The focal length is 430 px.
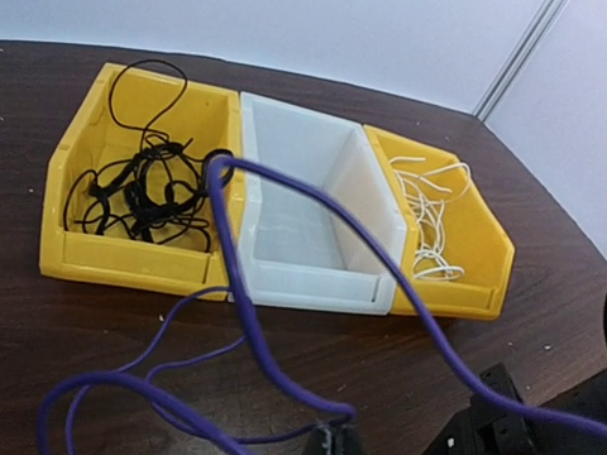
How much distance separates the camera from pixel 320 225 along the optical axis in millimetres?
393

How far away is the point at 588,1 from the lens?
66.0 centimetres

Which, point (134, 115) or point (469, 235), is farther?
point (469, 235)

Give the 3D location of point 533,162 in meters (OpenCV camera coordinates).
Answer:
(0.495, -0.141, 0.822)

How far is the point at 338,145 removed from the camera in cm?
40.1

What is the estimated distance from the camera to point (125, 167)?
1.042 feet

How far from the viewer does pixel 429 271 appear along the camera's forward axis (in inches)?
15.63

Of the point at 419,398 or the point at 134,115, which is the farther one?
the point at 134,115

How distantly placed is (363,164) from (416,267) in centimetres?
11.7

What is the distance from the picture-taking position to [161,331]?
10.14 inches

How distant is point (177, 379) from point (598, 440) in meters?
0.226

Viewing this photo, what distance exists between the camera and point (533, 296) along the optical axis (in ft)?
1.474

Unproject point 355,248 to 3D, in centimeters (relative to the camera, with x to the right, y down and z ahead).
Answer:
(4.4, 1.7, 35.3)

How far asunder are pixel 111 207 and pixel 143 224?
39 millimetres

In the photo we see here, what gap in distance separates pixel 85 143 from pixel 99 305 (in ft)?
0.360

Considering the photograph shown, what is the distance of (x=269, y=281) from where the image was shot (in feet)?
0.895

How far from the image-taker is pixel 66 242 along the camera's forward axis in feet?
0.742

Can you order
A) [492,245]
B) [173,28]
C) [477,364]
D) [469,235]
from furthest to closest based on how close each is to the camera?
[173,28] > [469,235] > [492,245] > [477,364]

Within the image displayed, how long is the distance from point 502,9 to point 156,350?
85.1 centimetres

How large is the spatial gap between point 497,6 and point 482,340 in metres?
0.678

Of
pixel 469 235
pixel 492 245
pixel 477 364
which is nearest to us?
pixel 477 364

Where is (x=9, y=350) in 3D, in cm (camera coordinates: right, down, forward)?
(-17.5, 7.2, 20.5)

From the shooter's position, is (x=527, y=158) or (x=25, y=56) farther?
(x=527, y=158)
